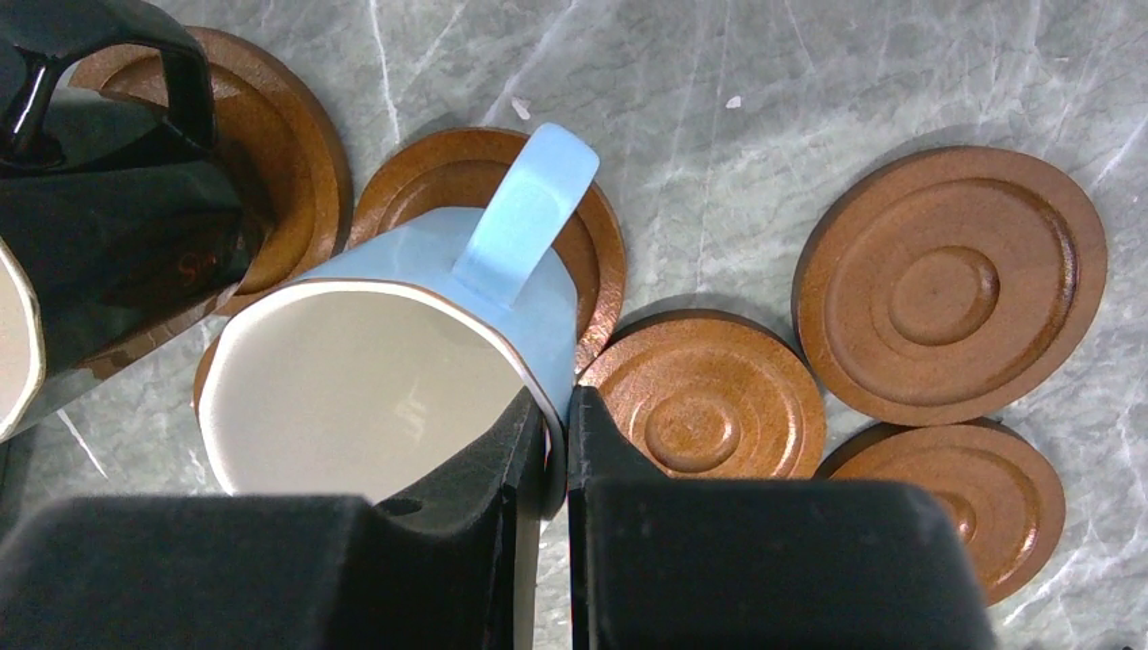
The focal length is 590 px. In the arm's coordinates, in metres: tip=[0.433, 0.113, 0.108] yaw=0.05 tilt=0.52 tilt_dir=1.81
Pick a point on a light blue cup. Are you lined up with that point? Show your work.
Light blue cup: at (377, 362)
Where the gripper would land: (595, 293)
Error right in the image ≈ -0.055 m
Error up in the image ≈ 0.002 m
Image right, in the arm's axes = (cos(yaw), sin(yaw)) = (cos(0.05), sin(0.05)) = (0.999, 0.050)
Image up, in the arm's axes = (-sin(yaw), cos(yaw)) = (-0.050, 0.999)
Move = error right · image right + error up · image up = -0.055 · (0.999, 0.050) + 0.002 · (-0.050, 0.999) = (-0.055, -0.001) m
Target = tip + move = (0.433, 0.113) + (-0.055, -0.001) = (0.378, 0.112) m
Length of the move = √((-0.055)² + (-0.001)²) = 0.055 m
Lined up (within 0.02 m)? 0.055 ≥ 0.02, so no
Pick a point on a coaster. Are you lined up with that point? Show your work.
Coaster: at (955, 263)
Where the gripper would land: (595, 293)
Error right in the image ≈ 0.135 m
Error up in the image ≈ 0.014 m
Image right, in the arm's axes = (cos(yaw), sin(yaw)) = (cos(0.05), sin(0.05)) = (0.999, 0.050)
Image up, in the arm's axes = (-sin(yaw), cos(yaw)) = (-0.050, 0.999)
Move = error right · image right + error up · image up = 0.135 · (0.999, 0.050) + 0.014 · (-0.050, 0.999) = (0.134, 0.021) m
Target = tip + move = (0.433, 0.113) + (0.134, 0.021) = (0.567, 0.134) m
Length of the move = √(0.134² + 0.021²) = 0.136 m
Lined up (within 0.02 m)? 0.136 ≥ 0.02, so no
